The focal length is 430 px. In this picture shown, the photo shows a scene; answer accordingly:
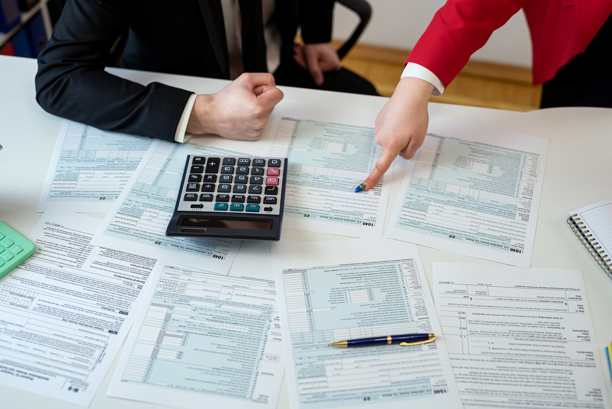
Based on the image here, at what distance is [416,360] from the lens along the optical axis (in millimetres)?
612

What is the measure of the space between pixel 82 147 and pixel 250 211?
1.33ft

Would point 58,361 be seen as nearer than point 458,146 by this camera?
Yes

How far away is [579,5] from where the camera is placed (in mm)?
930

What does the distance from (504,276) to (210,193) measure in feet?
1.70

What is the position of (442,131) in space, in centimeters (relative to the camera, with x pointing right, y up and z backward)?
(29, 16, -92)

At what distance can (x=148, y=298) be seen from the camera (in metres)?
0.66

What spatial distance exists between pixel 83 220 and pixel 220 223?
0.25 meters

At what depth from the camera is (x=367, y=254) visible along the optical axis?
0.72 metres

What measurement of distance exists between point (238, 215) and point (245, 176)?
0.29 feet

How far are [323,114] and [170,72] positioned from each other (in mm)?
466

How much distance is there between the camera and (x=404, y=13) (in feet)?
7.24

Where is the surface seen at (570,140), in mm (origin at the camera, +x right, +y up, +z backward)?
(557, 134, -903)

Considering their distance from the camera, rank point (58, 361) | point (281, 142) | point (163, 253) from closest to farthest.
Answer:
1. point (58, 361)
2. point (163, 253)
3. point (281, 142)

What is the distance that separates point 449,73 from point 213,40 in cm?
56

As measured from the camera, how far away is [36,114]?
0.92m

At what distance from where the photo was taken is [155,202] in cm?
78

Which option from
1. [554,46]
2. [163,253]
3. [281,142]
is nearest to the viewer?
[163,253]

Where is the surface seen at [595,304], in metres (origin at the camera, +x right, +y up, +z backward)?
(0.46, -0.16, -0.68)

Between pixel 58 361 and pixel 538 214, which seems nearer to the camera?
pixel 58 361

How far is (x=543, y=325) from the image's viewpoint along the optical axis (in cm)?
65

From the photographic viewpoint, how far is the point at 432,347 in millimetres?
625

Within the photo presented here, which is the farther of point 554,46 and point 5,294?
point 554,46
